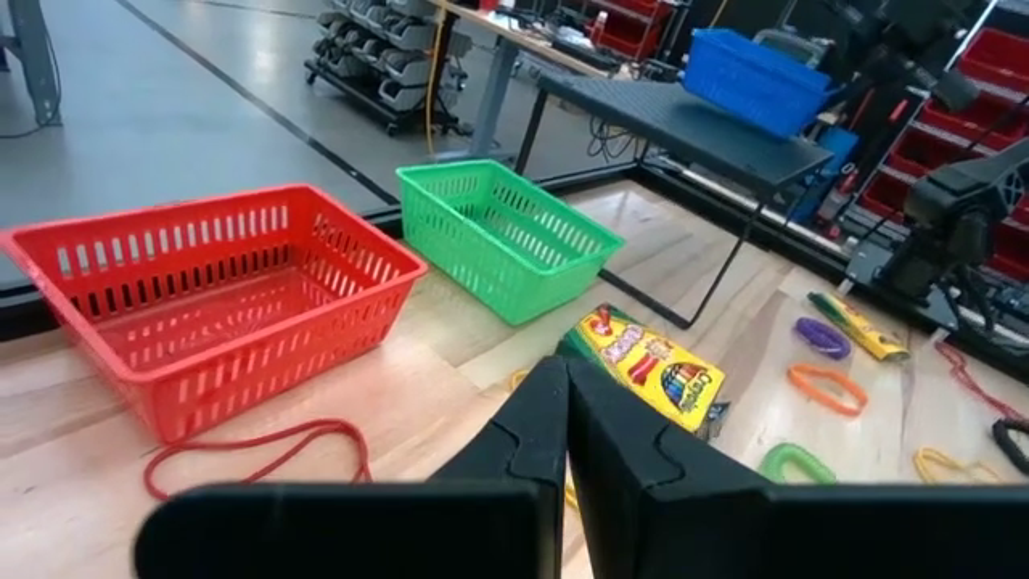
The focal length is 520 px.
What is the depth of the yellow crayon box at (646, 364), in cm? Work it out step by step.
Physical size ~ 9.6 cm
Edges: (578, 323), (710, 403)
Size in the image = sqrt((710 - 578)**2 + (403 - 323)**2) = 154 px
Depth = focal length * physical size / size in the image = 520 * 9.6 / 154 = 32.4 cm
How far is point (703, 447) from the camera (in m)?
0.066
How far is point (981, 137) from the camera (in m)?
2.974
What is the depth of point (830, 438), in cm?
37.2
